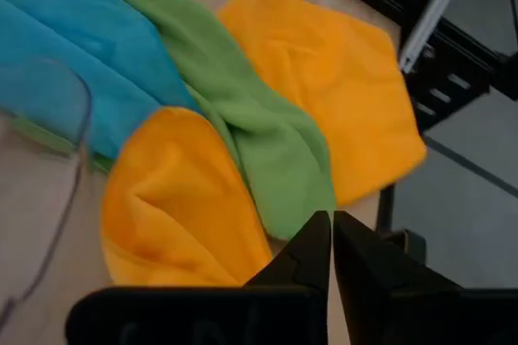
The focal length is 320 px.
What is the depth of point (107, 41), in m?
0.246
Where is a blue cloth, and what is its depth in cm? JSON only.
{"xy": [85, 31], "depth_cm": 24.3}
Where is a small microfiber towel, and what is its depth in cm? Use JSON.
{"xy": [182, 232], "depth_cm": 23.5}
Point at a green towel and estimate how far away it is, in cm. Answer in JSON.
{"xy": [271, 135], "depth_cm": 27.3}
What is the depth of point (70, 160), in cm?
24.4
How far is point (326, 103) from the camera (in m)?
0.384
